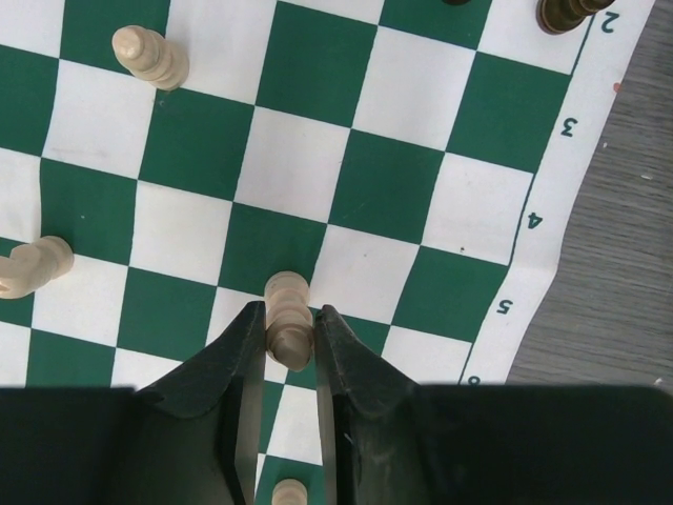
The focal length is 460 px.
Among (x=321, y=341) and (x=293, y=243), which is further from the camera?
(x=293, y=243)

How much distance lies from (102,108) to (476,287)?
0.531ft

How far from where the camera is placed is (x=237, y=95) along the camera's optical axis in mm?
166

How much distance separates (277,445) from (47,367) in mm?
107

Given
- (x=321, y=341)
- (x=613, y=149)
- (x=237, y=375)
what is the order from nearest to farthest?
(x=237, y=375), (x=321, y=341), (x=613, y=149)

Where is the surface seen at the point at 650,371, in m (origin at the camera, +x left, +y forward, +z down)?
(-0.136, 0.208, 0.052)

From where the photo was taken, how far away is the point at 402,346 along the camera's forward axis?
195mm

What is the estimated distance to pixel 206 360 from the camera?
92 millimetres

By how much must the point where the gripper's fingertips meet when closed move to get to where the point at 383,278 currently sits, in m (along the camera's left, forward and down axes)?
(-0.035, 0.039, -0.009)

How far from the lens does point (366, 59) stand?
16.7 centimetres

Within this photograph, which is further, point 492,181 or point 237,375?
point 492,181

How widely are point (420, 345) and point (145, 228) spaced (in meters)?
0.12

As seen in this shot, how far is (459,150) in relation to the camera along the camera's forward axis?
6.97 inches

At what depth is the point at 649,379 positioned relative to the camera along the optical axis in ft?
0.69

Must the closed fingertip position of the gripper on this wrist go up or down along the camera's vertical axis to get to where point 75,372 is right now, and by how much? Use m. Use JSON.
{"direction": "down", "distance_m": 0.033}

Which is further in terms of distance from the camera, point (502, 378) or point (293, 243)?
point (502, 378)

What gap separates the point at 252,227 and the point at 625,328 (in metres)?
0.16

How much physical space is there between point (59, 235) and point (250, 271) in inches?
3.08

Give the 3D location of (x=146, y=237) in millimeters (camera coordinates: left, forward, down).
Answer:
(76, 176, -6)

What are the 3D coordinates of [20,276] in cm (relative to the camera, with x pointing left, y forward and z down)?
(10.6, 14.3, 0.8)

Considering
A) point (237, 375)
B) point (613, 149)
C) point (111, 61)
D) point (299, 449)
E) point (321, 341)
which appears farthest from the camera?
point (299, 449)

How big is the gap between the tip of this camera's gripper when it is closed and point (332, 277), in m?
0.04

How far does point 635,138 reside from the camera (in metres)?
0.18

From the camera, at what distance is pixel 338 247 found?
18.2 cm

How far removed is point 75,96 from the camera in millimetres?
161

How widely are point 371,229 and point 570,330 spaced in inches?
3.82

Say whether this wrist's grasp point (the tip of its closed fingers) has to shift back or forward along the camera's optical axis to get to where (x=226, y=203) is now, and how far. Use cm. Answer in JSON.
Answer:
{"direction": "forward", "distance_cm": 2.6}
